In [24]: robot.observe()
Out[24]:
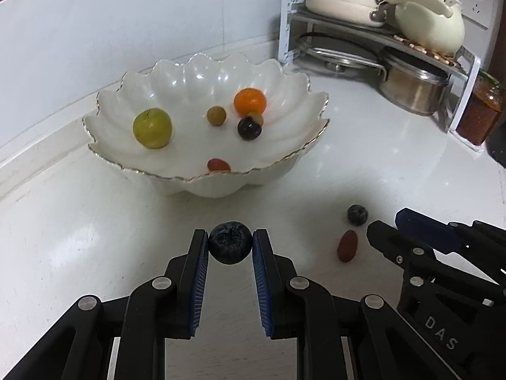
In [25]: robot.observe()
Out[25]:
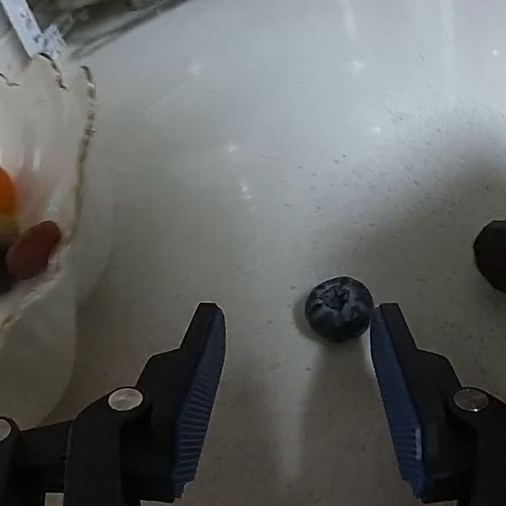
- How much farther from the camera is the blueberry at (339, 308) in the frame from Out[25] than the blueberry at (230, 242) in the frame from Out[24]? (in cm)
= 2.4
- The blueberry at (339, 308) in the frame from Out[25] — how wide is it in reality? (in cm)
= 2.2
